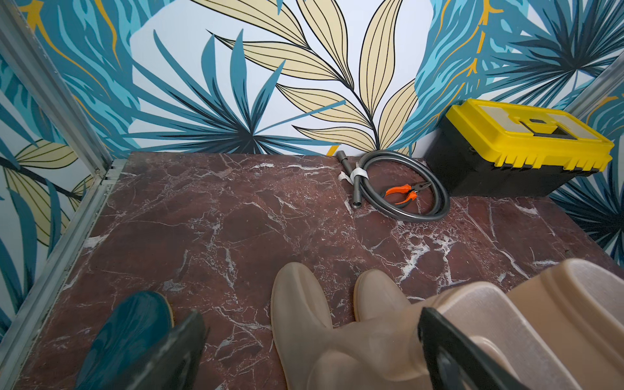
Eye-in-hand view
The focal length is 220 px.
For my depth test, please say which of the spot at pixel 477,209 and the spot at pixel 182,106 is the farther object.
The spot at pixel 477,209.

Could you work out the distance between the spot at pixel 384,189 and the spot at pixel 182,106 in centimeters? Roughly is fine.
About 47 cm.

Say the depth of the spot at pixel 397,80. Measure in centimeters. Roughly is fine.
About 48 cm.

